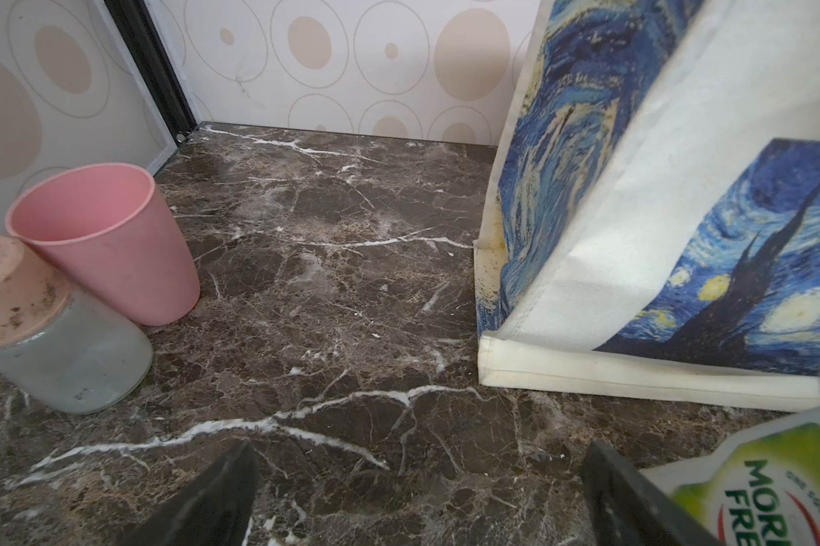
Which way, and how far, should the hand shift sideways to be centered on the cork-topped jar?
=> 21.2 cm left or so.
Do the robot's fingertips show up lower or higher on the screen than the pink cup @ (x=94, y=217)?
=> The robot's fingertips are lower in the photo.
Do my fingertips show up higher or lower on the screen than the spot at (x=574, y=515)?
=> In the image, the fingertips appear higher than the spot at (x=574, y=515).
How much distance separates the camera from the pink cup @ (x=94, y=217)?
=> It's about 24.1 cm away.
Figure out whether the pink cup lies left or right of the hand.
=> The answer is left.
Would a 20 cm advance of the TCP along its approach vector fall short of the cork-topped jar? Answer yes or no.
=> no
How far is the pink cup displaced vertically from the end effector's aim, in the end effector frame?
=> About 1.6 cm up.
